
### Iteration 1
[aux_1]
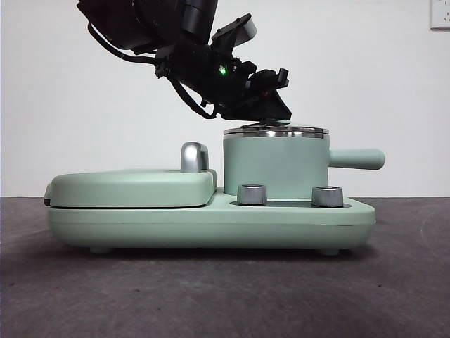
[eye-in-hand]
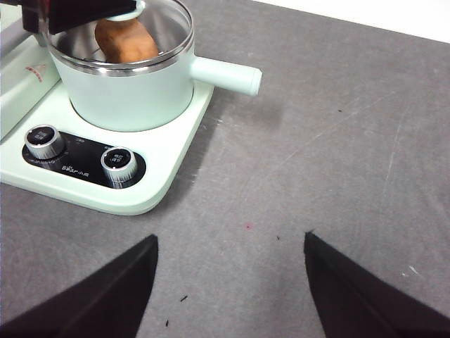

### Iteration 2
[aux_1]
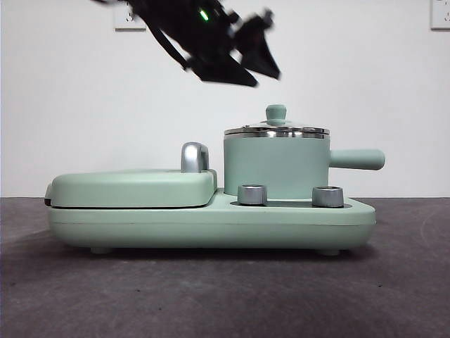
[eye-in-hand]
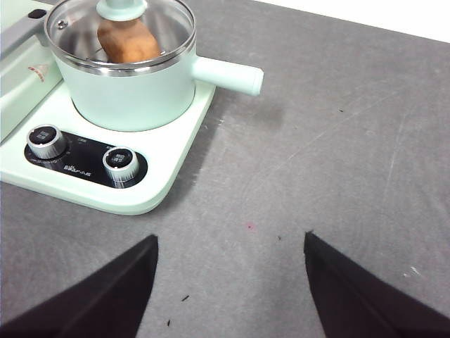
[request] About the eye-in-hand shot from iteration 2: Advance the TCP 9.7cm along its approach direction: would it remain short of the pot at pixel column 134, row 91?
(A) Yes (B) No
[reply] (A)
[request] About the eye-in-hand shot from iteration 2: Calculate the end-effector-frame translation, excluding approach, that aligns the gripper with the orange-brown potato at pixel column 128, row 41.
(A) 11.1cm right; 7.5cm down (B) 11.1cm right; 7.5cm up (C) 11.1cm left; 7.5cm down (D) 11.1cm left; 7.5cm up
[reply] (D)
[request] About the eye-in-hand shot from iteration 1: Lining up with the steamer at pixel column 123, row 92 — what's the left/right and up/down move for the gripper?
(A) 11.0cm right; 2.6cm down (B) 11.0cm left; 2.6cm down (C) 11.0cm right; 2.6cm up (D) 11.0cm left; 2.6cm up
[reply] (D)
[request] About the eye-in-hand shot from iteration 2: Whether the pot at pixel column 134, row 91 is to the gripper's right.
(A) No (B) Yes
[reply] (A)
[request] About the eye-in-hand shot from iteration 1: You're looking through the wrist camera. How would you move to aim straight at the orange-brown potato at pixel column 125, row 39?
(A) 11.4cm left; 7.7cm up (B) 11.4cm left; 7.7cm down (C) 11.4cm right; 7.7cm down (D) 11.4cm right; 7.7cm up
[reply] (A)
